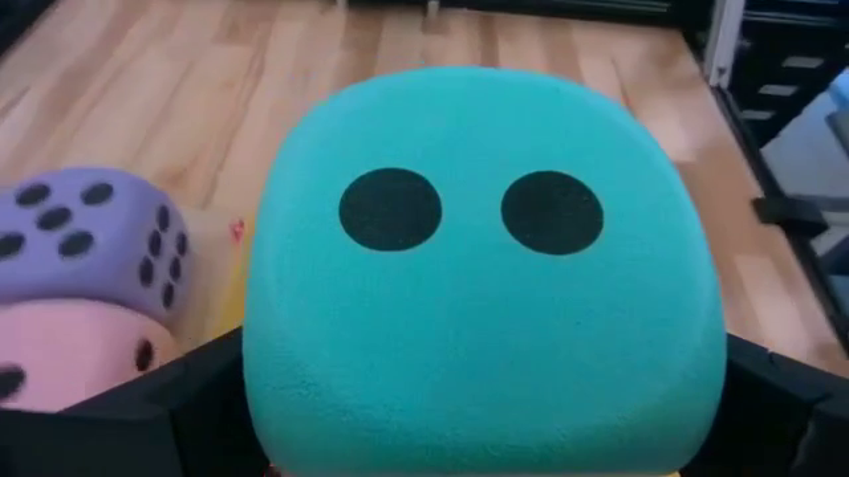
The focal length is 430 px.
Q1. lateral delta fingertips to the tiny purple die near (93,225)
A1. Left: 19.0 centimetres.

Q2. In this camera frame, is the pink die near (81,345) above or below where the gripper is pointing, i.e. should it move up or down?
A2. Down.

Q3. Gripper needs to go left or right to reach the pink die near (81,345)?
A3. Left.

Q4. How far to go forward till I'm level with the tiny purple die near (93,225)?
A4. 12.0 centimetres.

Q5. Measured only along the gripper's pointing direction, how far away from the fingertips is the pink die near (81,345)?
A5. 7.1 centimetres.

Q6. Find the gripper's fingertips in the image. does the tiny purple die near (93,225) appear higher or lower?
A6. Higher.

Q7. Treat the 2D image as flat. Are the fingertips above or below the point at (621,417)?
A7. Above.

